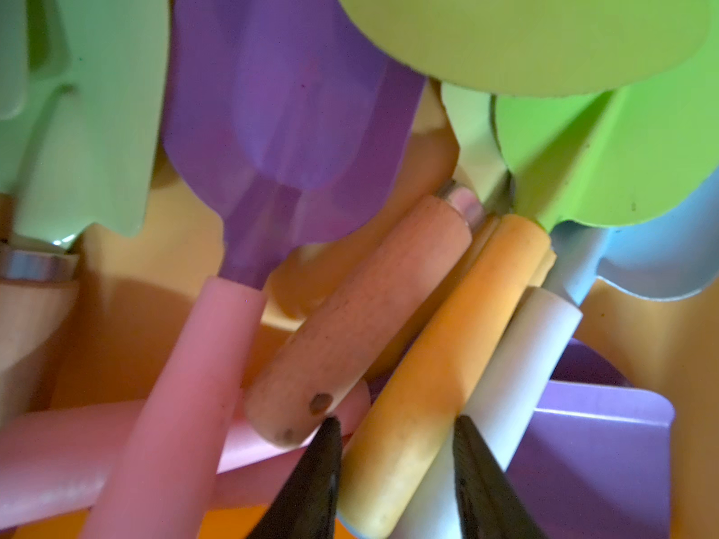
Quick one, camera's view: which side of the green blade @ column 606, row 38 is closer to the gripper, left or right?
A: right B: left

B

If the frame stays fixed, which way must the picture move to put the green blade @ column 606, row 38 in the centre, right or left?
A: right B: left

B

